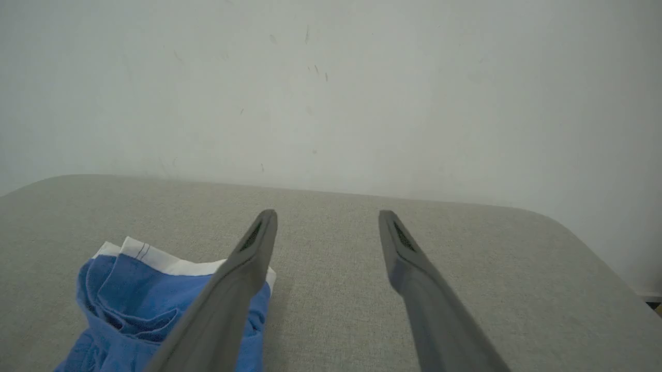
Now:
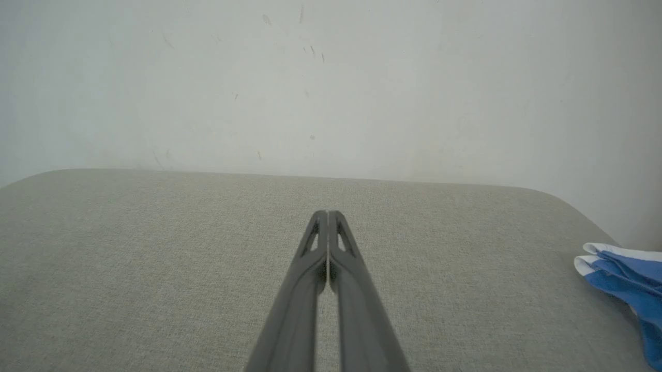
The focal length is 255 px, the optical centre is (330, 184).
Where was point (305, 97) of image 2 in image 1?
[308, 113]
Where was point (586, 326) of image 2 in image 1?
[569, 357]
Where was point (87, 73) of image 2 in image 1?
[100, 83]
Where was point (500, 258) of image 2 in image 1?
[490, 283]
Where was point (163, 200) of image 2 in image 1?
[167, 212]
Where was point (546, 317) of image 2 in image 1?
[530, 346]
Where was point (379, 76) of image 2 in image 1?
[380, 95]
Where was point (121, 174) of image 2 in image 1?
[128, 183]
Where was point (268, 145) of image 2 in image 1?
[271, 158]
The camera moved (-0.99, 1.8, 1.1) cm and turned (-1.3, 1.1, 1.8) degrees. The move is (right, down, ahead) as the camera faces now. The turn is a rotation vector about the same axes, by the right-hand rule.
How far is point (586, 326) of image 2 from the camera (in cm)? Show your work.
Match in image 1: (569, 357)
Lens distortion: too large to triangulate
Depth by eye ≈ 20.2 cm
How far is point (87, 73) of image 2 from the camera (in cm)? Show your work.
Match in image 1: (100, 83)
Lens distortion: too large to triangulate
Depth by eye ≈ 53.5 cm
